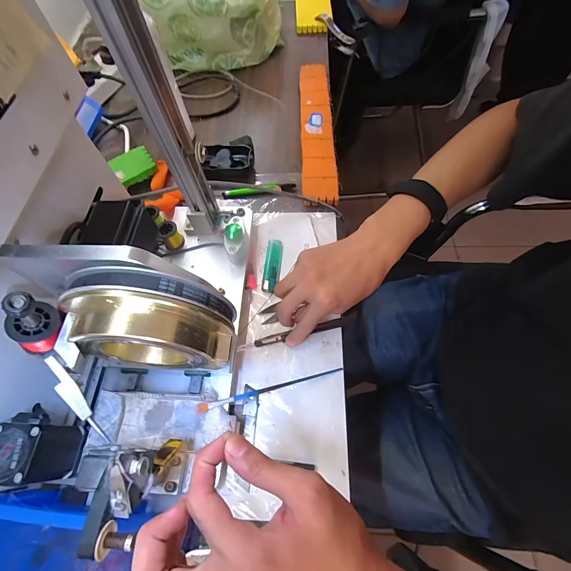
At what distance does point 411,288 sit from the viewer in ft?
1.59

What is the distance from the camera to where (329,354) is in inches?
14.45

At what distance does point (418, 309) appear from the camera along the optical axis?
463mm

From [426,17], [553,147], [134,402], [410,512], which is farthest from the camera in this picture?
[426,17]

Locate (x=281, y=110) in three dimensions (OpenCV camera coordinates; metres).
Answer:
(-0.007, -0.332, 0.581)

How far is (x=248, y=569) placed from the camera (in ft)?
0.50

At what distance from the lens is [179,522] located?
0.565ft

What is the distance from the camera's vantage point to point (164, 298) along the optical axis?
0.19 metres

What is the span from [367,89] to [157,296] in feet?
3.31

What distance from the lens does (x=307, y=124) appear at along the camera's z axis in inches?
20.77

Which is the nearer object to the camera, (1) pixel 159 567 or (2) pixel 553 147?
(1) pixel 159 567

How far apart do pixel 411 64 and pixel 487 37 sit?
0.596 ft

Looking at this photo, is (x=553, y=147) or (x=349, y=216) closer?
(x=553, y=147)

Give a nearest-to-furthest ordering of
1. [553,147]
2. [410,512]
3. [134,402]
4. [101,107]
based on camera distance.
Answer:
[553,147]
[134,402]
[410,512]
[101,107]

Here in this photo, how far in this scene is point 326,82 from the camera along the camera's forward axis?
1.910ft

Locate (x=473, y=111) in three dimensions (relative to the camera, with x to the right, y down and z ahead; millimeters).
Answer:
(844, -782, 1375)

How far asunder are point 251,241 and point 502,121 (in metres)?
0.33

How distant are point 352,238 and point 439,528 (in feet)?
1.37

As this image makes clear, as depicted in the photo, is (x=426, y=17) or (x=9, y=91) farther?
(x=426, y=17)

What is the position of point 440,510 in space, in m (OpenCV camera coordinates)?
(0.199, 0.288, 0.392)

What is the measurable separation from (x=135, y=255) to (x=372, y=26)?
86.0cm

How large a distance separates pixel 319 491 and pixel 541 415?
0.885 feet

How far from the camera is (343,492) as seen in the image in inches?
11.91
